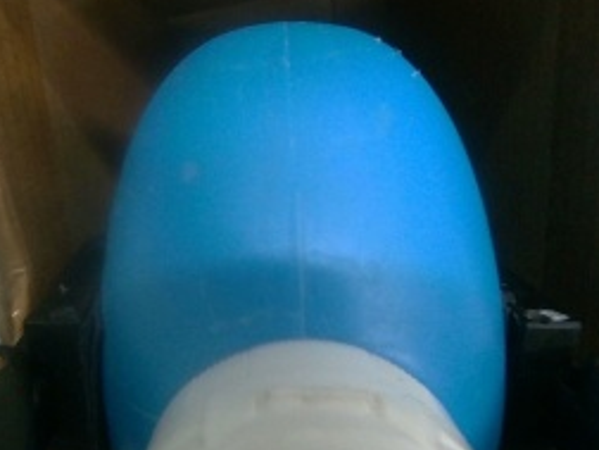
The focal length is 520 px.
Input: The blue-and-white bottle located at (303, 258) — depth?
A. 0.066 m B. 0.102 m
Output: A
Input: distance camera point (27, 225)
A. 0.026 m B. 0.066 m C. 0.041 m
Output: B
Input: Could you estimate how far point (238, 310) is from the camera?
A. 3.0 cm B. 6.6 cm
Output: B
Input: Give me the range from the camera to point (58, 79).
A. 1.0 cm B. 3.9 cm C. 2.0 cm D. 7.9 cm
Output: D
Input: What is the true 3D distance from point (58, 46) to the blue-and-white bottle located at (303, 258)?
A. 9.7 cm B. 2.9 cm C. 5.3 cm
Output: C
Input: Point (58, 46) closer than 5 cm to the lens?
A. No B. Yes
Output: A
